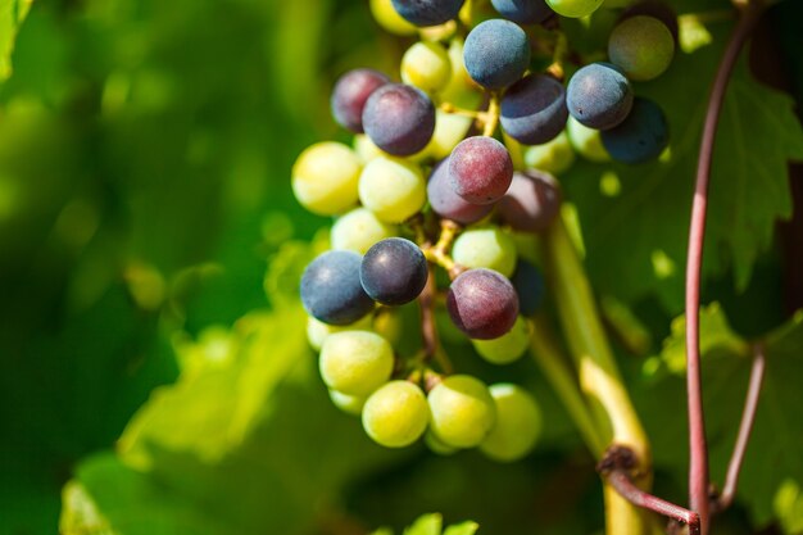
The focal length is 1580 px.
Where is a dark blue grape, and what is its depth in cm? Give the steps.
Pixel: (335, 289)
Endpoints: (326, 253), (344, 323)
Size in pixels = sqrt((344 - 326)^2 + (323 - 253)^2) = 72 px
Actual size ≈ 1.4 cm
Distance from the camera = focal length * actual size / size in pixels = 1580 * 1.4 / 72 = 30.7 cm
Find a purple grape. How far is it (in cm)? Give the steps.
Pixel: (399, 119)
Endpoints: (372, 93), (426, 145)
Size in pixels = sqrt((426 - 372)^2 + (145 - 93)^2) = 75 px
Actual size ≈ 1.4 cm
Distance from the camera = focal length * actual size / size in pixels = 1580 * 1.4 / 75 = 29.5 cm
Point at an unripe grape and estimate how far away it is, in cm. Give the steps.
Pixel: (461, 411)
Endpoints: (454, 375), (467, 447)
Size in pixels = sqrt((467 - 454)^2 + (447 - 375)^2) = 73 px
Actual size ≈ 1.4 cm
Distance from the camera = focal length * actual size / size in pixels = 1580 * 1.4 / 73 = 30.3 cm
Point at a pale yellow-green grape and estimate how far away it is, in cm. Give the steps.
Pixel: (512, 424)
Endpoints: (507, 461), (518, 386)
Size in pixels = sqrt((518 - 507)^2 + (461 - 386)^2) = 76 px
Actual size ≈ 1.5 cm
Distance from the camera = focal length * actual size / size in pixels = 1580 * 1.5 / 76 = 31.2 cm
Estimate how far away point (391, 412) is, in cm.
30.1
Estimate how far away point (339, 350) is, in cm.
30.7
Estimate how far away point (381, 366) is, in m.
0.308
